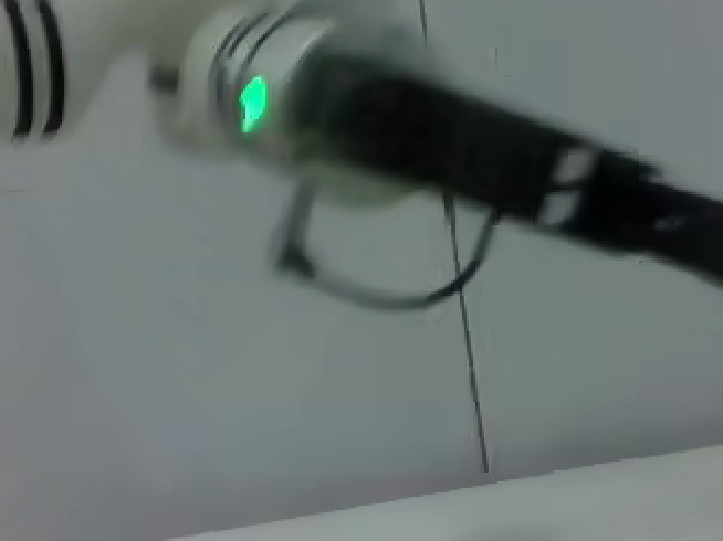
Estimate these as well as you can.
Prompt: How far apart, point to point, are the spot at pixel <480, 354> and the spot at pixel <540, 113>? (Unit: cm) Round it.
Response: approx. 15 centimetres

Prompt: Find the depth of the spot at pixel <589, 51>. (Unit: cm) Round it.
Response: approx. 78 centimetres

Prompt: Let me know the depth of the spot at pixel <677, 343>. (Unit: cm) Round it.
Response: approx. 82 centimetres

